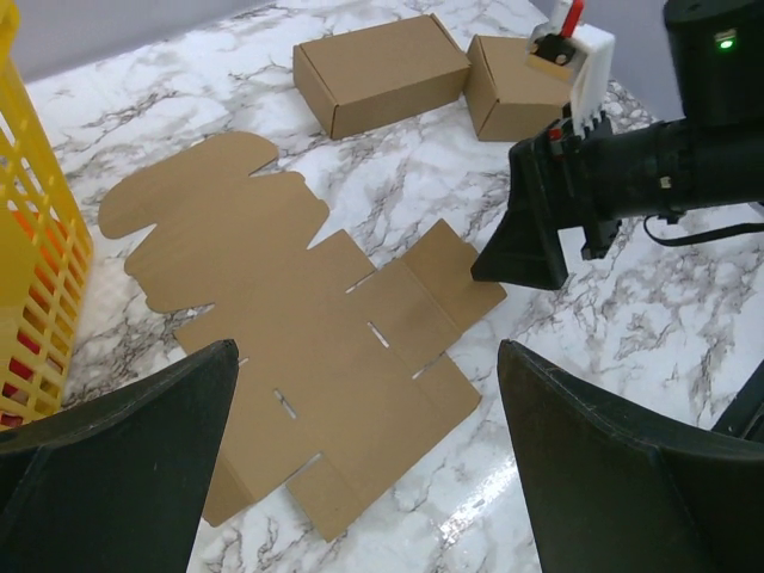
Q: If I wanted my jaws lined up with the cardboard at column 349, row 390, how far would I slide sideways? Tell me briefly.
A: Maybe 2.6 cm left.
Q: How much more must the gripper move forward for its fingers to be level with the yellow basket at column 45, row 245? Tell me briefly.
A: Still 14.2 cm.
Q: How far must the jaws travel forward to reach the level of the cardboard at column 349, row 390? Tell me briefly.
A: 11.8 cm in the pointing direction.
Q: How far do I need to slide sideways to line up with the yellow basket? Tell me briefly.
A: About 22.1 cm left, I think.
